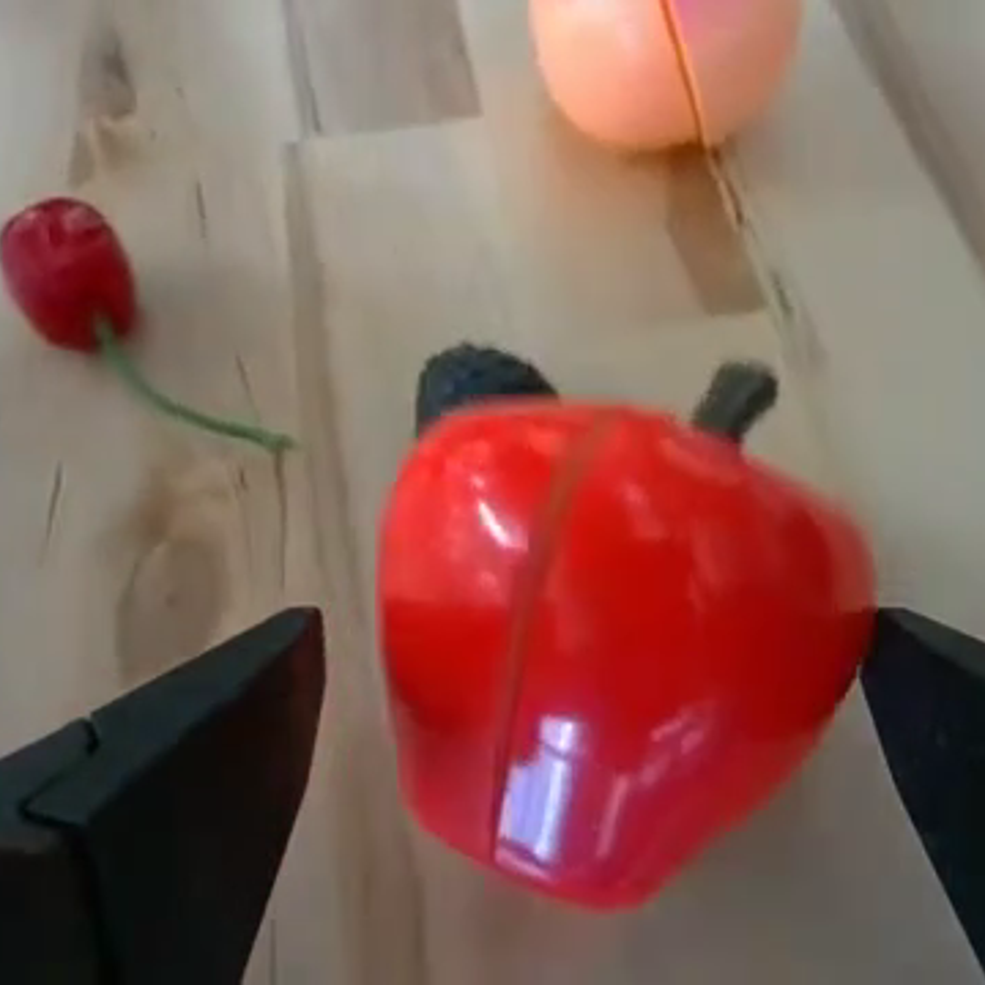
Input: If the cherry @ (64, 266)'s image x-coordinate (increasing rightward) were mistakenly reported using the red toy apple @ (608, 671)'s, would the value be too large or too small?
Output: Too large.
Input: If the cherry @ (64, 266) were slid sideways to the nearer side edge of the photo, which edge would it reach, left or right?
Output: Left.
